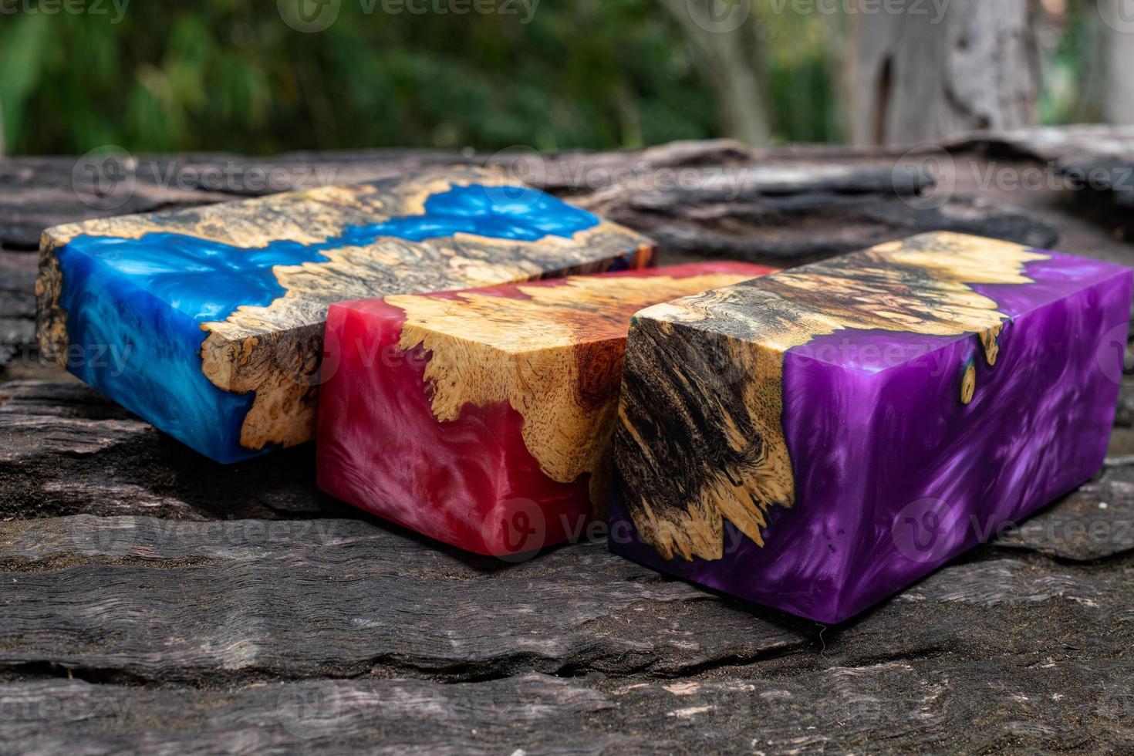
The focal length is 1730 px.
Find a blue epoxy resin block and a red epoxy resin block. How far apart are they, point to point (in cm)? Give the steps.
Blue epoxy resin block: pixel (277, 285), depth ≈ 26.7 cm
Red epoxy resin block: pixel (487, 401), depth ≈ 24.6 cm
Offset in the image plane ≈ 3.8 cm
Depth offset = 26.7 − 24.6 = 2.1 cm
Straight-line distance = √(offset in the image plane² + depth offset²) = √(3.8² + 2.1²) = 4.3 cm
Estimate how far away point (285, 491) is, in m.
0.273
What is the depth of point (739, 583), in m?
0.247
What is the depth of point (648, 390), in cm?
24.6
